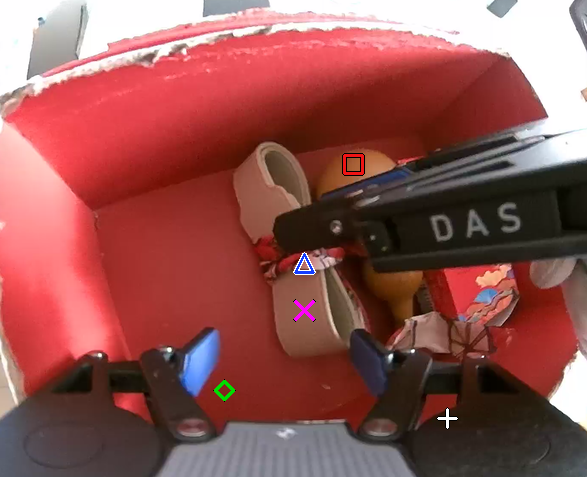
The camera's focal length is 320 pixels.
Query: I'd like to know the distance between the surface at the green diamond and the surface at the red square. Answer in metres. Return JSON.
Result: {"estimate_m": 0.167}
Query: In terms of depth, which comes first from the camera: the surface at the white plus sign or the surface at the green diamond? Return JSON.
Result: {"estimate": "surface at the white plus sign"}
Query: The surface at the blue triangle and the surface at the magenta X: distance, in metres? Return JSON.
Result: {"estimate_m": 0.028}
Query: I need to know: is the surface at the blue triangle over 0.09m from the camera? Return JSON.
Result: {"estimate": true}
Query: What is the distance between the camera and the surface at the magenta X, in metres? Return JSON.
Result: {"estimate_m": 0.181}
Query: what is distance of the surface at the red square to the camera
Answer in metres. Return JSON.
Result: {"estimate_m": 0.201}
